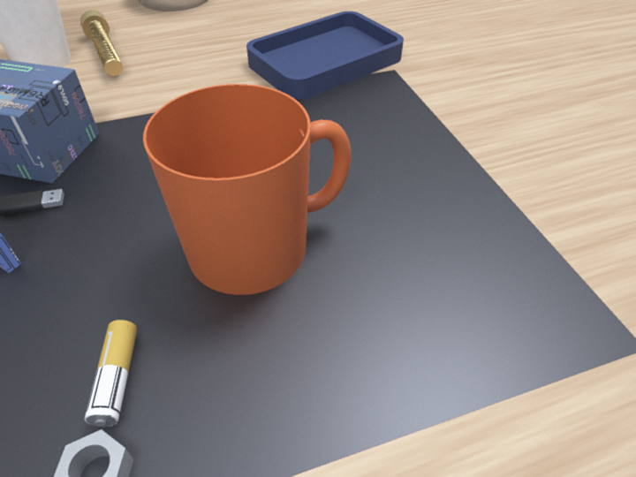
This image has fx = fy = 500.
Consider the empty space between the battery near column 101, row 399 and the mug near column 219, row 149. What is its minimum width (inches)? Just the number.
1.7
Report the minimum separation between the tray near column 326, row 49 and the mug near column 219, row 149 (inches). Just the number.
5.3
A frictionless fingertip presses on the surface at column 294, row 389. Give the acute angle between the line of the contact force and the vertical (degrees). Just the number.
0
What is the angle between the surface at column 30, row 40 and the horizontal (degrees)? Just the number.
84
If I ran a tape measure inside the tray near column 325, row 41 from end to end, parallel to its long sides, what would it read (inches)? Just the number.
4.7
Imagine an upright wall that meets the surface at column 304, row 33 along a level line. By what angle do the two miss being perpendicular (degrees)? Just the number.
90
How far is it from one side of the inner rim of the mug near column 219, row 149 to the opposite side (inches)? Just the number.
3.1
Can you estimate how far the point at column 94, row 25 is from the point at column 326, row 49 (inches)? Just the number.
8.8
